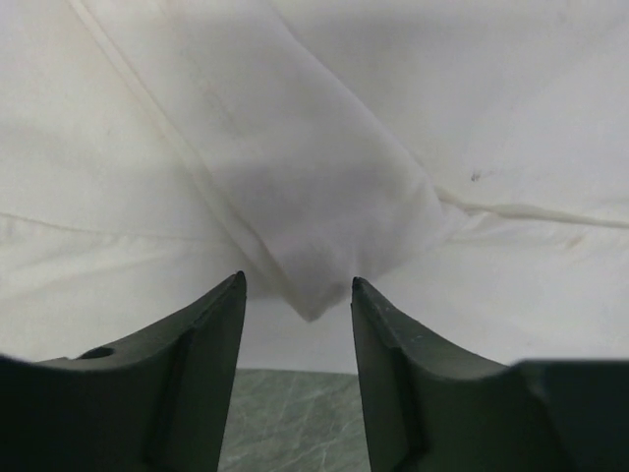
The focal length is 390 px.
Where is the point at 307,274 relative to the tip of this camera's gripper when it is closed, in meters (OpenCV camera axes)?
(0.003, -0.001, 0.024)

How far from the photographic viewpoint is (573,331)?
0.25 metres

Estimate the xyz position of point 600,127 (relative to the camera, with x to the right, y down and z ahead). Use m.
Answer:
(0.146, -0.057, 0.193)

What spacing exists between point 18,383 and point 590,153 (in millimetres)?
243

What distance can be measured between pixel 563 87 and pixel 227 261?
17.5 centimetres

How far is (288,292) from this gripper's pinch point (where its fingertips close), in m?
0.03

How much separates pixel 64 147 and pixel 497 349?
246mm

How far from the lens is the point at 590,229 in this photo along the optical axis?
8.57 inches

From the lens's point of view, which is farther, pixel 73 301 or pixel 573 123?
pixel 573 123

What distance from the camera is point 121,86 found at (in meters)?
0.13

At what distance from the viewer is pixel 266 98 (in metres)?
0.15

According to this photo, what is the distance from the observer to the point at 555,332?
0.801ft

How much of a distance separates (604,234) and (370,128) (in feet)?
0.55

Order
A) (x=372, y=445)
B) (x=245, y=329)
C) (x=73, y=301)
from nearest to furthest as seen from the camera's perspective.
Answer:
(x=372, y=445) < (x=73, y=301) < (x=245, y=329)

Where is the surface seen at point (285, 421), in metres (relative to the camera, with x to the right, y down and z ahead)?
(-0.015, 0.101, 0.211)

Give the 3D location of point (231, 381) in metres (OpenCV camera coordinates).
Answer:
(-0.027, 0.047, 0.126)

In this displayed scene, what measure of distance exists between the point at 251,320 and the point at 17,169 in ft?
0.36

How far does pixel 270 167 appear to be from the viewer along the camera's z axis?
0.504 ft

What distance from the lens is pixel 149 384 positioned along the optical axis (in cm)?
6.3

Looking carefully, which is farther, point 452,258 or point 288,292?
point 452,258

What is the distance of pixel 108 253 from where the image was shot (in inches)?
6.00

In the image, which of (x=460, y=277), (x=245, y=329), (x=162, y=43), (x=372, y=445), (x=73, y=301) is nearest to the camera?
(x=372, y=445)

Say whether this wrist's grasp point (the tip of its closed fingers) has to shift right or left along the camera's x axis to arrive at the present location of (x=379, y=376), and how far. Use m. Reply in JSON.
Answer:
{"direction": "right", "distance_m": 0.021}

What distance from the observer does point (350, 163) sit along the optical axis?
161 mm

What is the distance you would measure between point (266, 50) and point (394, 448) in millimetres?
132

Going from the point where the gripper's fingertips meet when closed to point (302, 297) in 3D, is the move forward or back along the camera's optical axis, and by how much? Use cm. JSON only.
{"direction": "forward", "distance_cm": 3.0}

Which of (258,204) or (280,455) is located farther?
(280,455)
